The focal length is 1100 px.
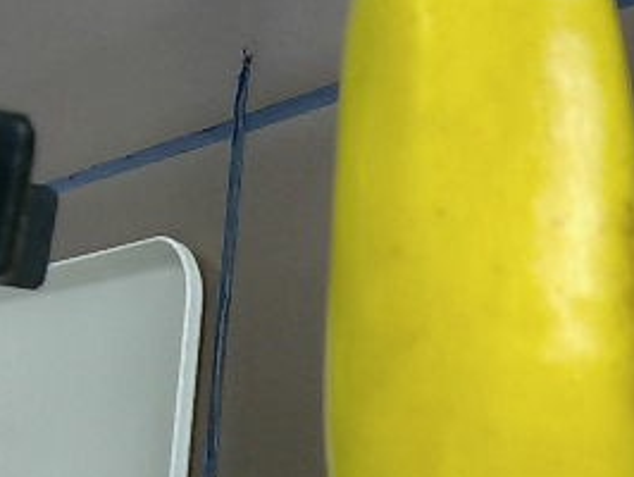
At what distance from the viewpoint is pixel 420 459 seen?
4.35 inches

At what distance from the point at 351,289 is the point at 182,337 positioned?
439 mm

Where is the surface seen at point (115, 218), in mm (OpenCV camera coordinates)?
(-113, -12, 626)

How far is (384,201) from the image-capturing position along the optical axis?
4.67 inches

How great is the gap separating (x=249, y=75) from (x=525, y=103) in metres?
0.450

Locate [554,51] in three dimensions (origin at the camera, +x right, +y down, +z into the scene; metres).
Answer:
(0.026, -0.020, 0.119)

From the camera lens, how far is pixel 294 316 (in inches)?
19.45

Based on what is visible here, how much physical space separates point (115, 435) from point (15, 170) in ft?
1.391

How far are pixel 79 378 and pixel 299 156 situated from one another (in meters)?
0.196

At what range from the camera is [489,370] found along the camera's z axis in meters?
0.109

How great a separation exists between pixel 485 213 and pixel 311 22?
1.404 feet

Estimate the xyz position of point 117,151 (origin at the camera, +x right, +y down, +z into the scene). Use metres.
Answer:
(-0.114, -0.050, 0.640)

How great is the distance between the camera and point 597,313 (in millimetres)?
112

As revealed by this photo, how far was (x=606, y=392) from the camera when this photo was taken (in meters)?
0.111

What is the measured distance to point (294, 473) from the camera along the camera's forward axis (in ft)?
1.553

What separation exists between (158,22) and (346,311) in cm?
53.8

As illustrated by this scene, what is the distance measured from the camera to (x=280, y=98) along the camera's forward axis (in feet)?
1.751

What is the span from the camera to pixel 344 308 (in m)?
0.122
